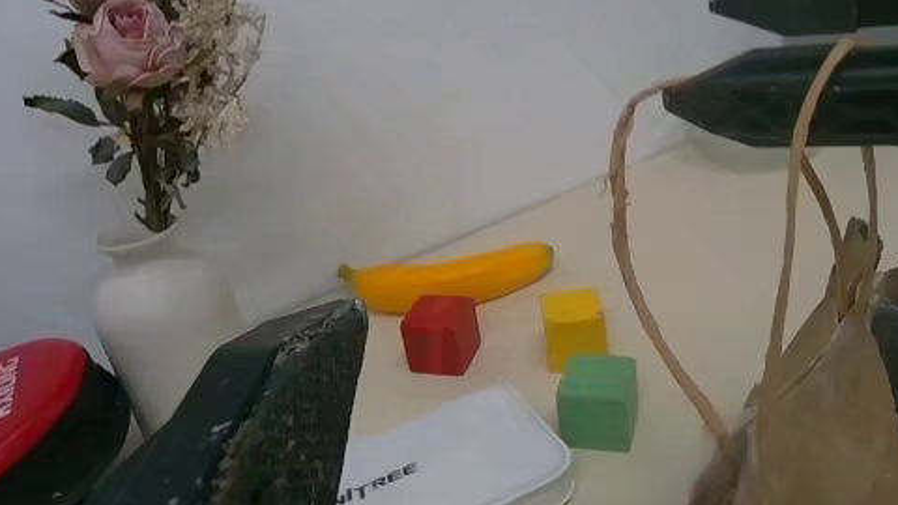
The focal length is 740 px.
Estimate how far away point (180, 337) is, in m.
0.453
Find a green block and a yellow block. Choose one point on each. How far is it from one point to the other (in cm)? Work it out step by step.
Green block: at (595, 391), depth ≈ 42.7 cm
Yellow block: at (575, 328), depth ≈ 49.8 cm
Offset in the image plane ≈ 3.2 cm
Depth offset = 49.8 − 42.7 = 7.1 cm
Total distance = √(offset in the image plane² + depth offset²) = √(3.2² + 7.1²) = 7.8 cm
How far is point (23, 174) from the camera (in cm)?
49.3
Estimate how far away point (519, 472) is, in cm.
39.4
